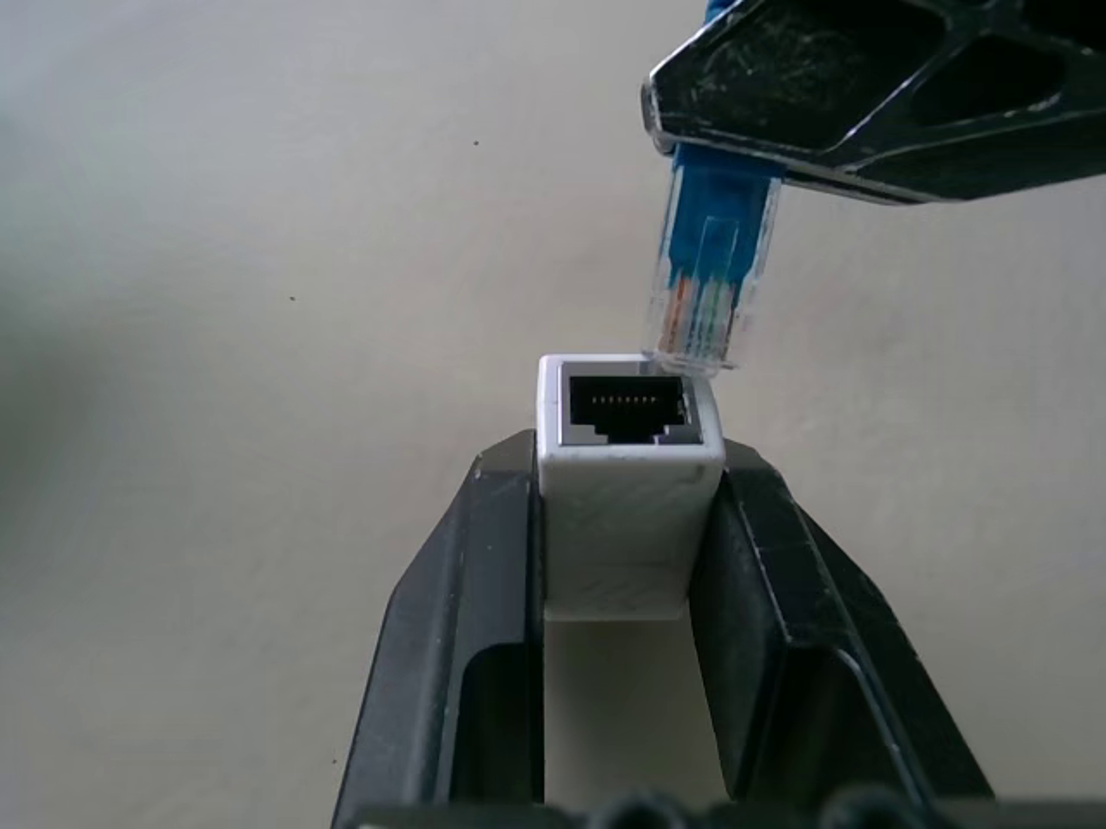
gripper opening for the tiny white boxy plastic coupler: 0.020 meters.
